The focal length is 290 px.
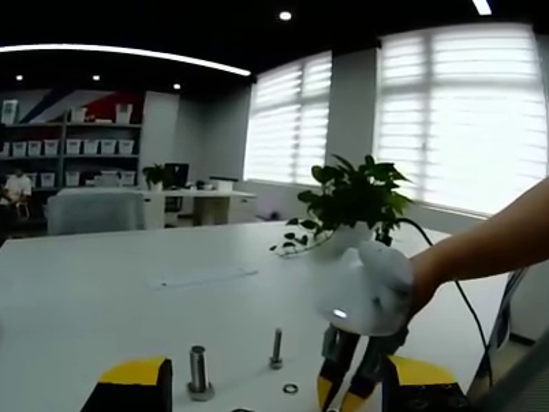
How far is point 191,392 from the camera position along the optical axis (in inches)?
10.59

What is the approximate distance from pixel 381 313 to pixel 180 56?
180.67 inches

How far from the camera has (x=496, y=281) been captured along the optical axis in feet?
2.686

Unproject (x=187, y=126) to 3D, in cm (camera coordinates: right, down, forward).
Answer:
(-166.6, -158.3, 530.1)

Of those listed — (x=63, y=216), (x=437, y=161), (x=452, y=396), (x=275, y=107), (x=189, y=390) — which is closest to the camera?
(x=452, y=396)

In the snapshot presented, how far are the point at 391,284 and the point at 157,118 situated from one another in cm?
544.8

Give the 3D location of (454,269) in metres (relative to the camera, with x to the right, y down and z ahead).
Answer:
(0.183, 0.059, 0.247)

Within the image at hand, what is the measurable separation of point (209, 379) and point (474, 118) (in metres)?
2.515

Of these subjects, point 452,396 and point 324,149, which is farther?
point 324,149

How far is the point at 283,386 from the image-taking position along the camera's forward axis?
312 millimetres

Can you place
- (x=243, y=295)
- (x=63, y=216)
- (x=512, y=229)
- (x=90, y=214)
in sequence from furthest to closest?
1. (x=90, y=214)
2. (x=63, y=216)
3. (x=243, y=295)
4. (x=512, y=229)

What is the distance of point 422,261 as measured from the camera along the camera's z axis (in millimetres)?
261

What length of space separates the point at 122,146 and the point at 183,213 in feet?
7.219

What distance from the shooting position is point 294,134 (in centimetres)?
366.8

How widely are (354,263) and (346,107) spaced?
9.889 feet

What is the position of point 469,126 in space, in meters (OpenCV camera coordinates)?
(1.587, -0.700, 1.919)

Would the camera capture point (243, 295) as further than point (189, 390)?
Yes

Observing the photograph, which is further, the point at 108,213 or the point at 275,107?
the point at 275,107

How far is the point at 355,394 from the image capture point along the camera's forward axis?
0.781 ft

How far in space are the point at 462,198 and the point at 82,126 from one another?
5150 millimetres

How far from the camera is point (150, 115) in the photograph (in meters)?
4.770

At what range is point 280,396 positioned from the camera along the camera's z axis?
29.3 cm

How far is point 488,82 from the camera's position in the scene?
68.70 inches
